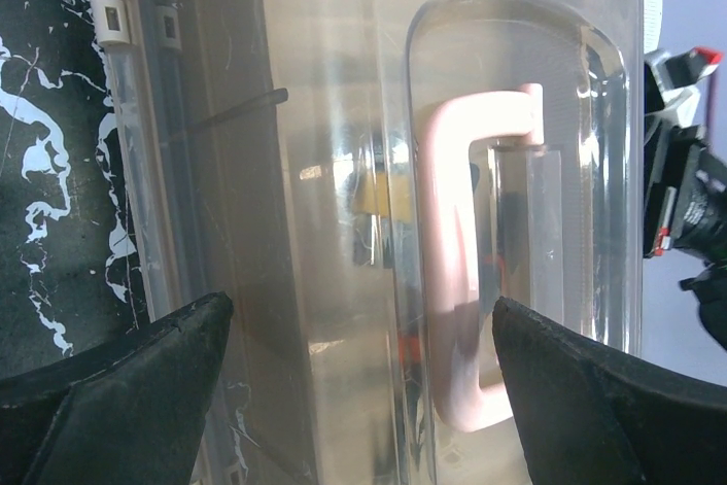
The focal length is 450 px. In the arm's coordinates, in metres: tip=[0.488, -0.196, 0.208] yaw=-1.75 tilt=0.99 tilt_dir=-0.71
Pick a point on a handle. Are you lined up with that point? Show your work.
Handle: pixel (452, 258)
Going straight down, the gripper lands at: (359, 304)
Error right in the image ≈ 0.011 m
Error up in the image ≈ 0.017 m
Image right, in the arm's axes = (cos(yaw), sin(yaw)) = (cos(-1.75), sin(-1.75)) = (-0.178, -0.984)
Image up, in the arm's axes = (-sin(yaw), cos(yaw)) = (0.984, -0.178)
Move = error right × image right + error up × image up = 0.011 × (-0.178, -0.984) + 0.017 × (0.984, -0.178) = (0.015, -0.014) m
Target = tip + move = (0.488, -0.196) + (0.015, -0.014) = (0.503, -0.210) m
Length of the move = √(0.015² + (-0.014)²) = 0.021 m
Lined up (within 0.02 m)? 0.021 ≥ 0.02, so no
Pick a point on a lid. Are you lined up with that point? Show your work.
Lid: pixel (330, 185)
Going straight down, the gripper lands at: (359, 304)
Error right in the image ≈ -0.023 m
Error up in the image ≈ 0.037 m
Image right, in the arm's axes = (cos(yaw), sin(yaw)) = (cos(-1.75), sin(-1.75)) = (-0.178, -0.984)
Image up, in the arm's axes = (-sin(yaw), cos(yaw)) = (0.984, -0.178)
Move = error right × image right + error up × image up = -0.023 × (-0.178, -0.984) + 0.037 × (0.984, -0.178) = (0.041, 0.016) m
Target = tip + move = (0.488, -0.196) + (0.041, 0.016) = (0.529, -0.180) m
Length of the move = √(0.041² + 0.016²) = 0.044 m
Lined up (within 0.02 m)? 0.044 ≥ 0.02, so no
